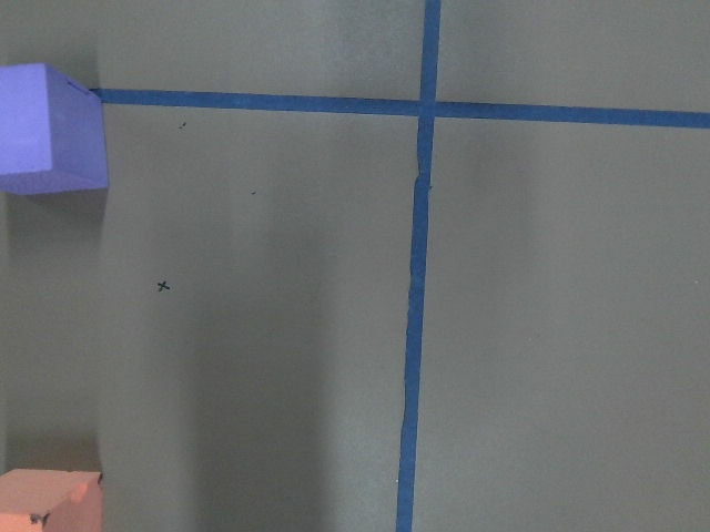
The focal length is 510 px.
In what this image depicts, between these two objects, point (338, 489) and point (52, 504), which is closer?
point (52, 504)

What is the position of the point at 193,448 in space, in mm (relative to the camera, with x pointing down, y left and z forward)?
(120, 106, 334)

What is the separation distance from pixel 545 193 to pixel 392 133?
106 mm

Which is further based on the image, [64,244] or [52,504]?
[64,244]

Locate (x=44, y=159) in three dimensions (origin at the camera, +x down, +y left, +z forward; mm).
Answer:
(-57, 169, 277)

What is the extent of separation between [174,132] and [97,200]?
68mm

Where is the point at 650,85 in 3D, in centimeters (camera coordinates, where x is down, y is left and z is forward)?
(-11.5, -19.0, 33.0)

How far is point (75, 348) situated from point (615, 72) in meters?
0.394

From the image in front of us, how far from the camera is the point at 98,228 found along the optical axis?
0.337m

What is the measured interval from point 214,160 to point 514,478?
0.283m

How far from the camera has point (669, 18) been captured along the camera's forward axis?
0.330 m

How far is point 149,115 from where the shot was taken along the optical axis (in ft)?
1.105

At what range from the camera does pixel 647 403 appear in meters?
0.328

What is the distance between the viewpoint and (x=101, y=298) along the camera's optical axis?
1.103ft

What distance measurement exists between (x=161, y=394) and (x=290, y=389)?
0.276 feet

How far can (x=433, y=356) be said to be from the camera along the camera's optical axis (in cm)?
33.2

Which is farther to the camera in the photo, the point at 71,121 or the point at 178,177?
the point at 178,177

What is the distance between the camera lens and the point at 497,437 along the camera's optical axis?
13.00 inches

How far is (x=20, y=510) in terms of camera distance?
27.9 centimetres

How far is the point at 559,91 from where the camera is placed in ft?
1.087

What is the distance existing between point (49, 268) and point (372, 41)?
259mm
